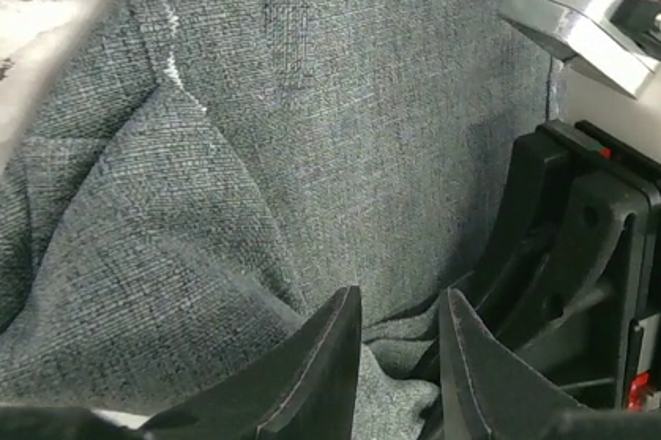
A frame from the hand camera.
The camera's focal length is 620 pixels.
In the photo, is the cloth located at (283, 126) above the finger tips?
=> yes
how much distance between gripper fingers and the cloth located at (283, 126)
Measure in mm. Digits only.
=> 68
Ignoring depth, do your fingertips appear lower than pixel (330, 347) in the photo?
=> no
